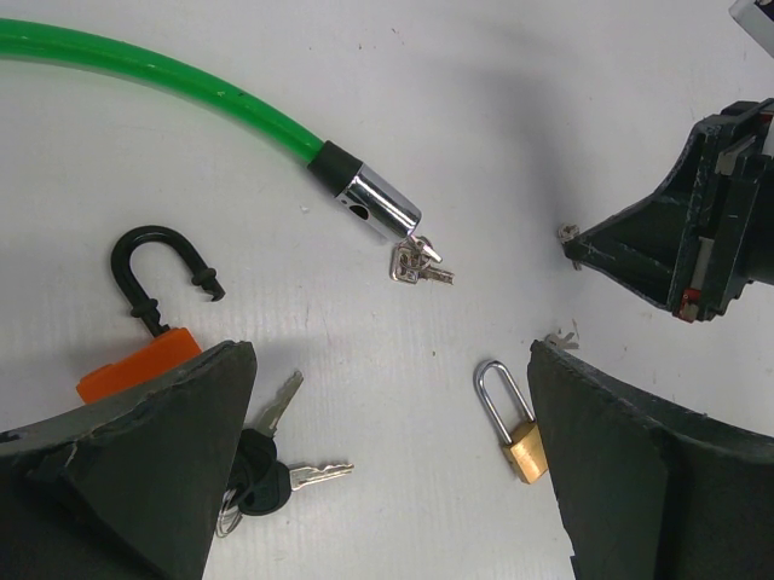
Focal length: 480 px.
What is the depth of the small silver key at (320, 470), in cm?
22.7
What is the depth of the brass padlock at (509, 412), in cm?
27.6
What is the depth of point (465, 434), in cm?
26.4
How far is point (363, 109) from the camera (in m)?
0.248
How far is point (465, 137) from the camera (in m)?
0.283
